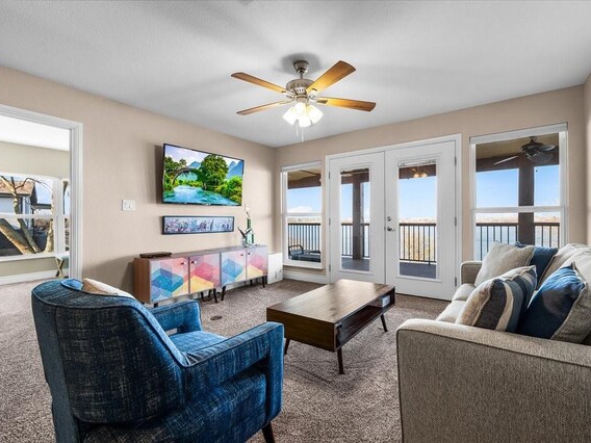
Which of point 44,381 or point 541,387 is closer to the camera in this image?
point 541,387

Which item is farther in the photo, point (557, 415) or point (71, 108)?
point (71, 108)

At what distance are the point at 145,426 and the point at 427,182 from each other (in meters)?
3.85

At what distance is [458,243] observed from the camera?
138 inches

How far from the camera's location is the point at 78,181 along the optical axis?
10.2ft

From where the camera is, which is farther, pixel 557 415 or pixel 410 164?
pixel 410 164

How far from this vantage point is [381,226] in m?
4.12

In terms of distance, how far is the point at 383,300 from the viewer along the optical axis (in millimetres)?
2599

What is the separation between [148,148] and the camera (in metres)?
3.68

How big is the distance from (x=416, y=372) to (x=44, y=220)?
697 centimetres

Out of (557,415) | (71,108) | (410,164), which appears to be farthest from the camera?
(410,164)

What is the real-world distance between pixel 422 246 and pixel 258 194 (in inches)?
110

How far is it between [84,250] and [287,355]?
8.03 feet

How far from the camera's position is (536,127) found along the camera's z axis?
305 cm

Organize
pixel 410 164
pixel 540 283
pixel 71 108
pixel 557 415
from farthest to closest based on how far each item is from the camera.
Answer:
pixel 410 164 > pixel 71 108 > pixel 540 283 > pixel 557 415

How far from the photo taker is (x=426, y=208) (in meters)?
3.81

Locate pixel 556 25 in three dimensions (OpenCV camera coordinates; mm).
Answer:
(1834, -1378, 1923)

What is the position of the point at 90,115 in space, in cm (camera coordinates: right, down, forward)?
(-219, -113, 318)

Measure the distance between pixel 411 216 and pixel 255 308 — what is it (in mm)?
2420

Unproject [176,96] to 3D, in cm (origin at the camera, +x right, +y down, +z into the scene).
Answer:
(-129, -137, 319)

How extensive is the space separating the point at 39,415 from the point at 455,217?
409 cm

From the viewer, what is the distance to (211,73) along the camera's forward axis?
2672 millimetres

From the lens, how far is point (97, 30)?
2.12 m
